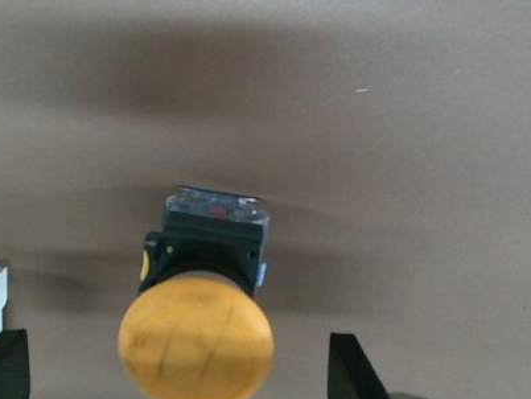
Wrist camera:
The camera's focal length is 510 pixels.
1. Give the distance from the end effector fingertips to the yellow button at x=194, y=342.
1.7 inches
